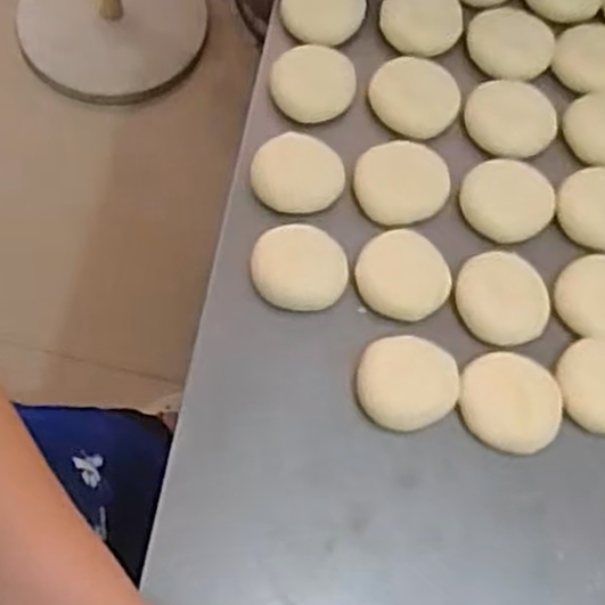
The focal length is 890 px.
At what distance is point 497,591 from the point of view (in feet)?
1.979

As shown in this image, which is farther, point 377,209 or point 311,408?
point 377,209

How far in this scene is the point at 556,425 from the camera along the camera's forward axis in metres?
0.635

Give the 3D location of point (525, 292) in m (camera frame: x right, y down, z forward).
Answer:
(0.154, -0.007, 0.665)

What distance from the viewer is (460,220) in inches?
28.03

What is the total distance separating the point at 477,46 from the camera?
0.761 metres

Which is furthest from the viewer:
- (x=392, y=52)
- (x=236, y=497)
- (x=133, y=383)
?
(x=133, y=383)

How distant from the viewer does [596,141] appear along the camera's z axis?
2.425 ft

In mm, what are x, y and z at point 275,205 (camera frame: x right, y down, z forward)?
(-22, -73, 676)

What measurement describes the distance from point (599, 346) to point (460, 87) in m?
0.235

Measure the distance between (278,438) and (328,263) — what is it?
0.131m

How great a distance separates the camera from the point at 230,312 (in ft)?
2.105

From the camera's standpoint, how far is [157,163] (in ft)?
6.209

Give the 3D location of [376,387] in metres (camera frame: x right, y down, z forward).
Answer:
(0.048, 0.058, 0.625)

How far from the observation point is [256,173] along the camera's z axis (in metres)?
0.674

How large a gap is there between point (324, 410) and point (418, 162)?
0.202 metres

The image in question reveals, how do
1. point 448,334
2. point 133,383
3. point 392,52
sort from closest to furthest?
point 448,334 → point 392,52 → point 133,383

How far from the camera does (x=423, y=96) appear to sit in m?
0.731

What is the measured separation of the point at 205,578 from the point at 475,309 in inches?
10.38

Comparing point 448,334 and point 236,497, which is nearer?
point 236,497

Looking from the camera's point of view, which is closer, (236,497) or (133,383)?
(236,497)

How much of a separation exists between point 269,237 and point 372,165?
0.325 feet
